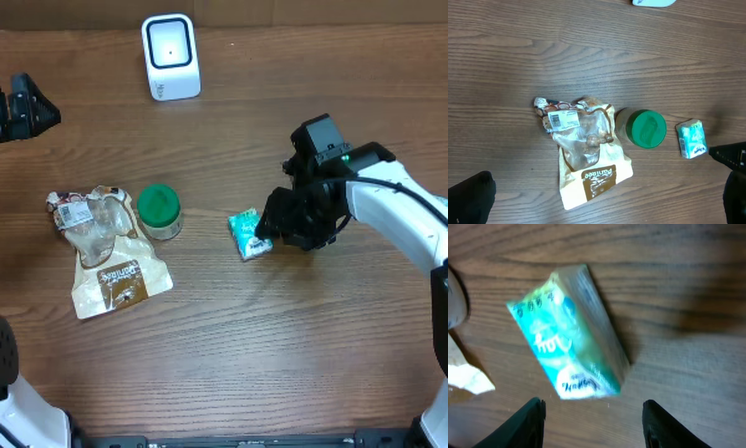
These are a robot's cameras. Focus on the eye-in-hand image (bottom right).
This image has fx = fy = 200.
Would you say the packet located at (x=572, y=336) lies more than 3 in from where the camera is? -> Yes.
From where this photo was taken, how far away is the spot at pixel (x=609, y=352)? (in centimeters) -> 11.4
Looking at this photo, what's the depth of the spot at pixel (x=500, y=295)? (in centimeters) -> 15.8
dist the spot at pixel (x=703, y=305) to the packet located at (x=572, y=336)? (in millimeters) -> 67
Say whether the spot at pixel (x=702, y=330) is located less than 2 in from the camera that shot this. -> No.
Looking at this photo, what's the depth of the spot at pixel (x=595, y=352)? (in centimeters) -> 10.7
